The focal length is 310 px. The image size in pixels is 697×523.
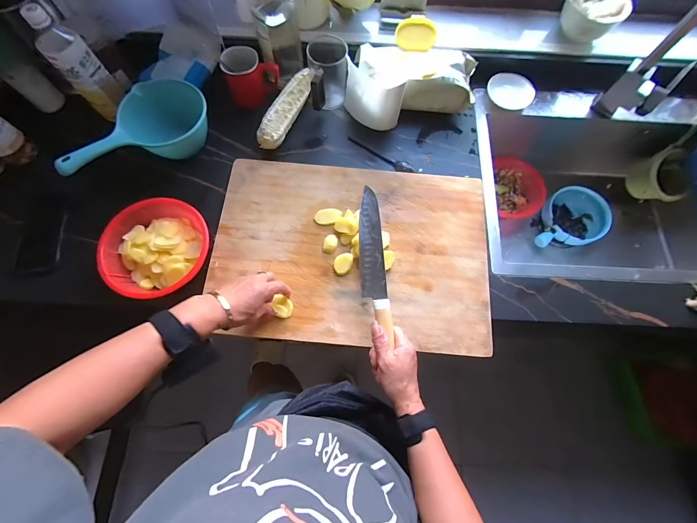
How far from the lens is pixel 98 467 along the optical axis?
1010 millimetres

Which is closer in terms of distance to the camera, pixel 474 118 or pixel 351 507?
pixel 351 507

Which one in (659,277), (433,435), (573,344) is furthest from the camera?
(573,344)

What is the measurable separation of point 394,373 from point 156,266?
43.5 centimetres

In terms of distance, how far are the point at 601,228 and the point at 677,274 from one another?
22.1 centimetres

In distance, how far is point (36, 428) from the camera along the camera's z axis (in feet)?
0.852

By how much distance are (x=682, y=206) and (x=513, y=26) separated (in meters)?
0.599

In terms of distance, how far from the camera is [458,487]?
0.362m

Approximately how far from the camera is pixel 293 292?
1.743 ft

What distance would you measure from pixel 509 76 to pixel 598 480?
55.92 inches

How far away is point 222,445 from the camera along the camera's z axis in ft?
1.064

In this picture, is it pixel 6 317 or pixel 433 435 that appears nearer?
pixel 433 435

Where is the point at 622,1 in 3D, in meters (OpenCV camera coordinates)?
(0.575, -0.544, 0.642)

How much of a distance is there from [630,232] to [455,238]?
0.623 meters

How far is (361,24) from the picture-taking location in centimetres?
70.8

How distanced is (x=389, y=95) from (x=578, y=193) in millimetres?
582

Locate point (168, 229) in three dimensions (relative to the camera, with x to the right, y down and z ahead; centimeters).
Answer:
(-32.3, -5.6, 54.9)

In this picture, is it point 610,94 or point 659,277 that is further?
point 610,94

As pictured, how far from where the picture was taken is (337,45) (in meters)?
0.609

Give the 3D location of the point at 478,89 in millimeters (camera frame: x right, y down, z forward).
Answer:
(298, -392, 700)

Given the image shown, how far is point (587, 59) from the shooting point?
703 millimetres

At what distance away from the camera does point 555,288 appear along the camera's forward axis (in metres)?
0.573

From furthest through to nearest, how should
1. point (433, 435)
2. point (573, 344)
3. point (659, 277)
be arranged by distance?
point (573, 344) > point (659, 277) > point (433, 435)
